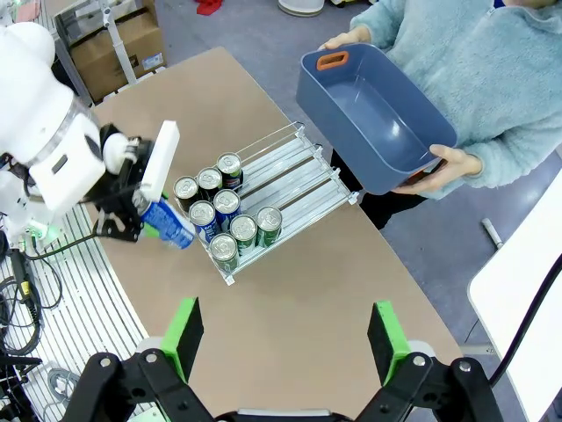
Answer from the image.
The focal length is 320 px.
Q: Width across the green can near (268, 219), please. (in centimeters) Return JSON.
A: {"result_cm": 4.5}
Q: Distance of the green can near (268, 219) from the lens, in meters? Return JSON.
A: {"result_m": 0.603}
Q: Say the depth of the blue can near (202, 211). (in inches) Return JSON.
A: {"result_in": 23.4}
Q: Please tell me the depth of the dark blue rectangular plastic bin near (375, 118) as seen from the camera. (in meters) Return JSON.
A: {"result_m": 0.616}
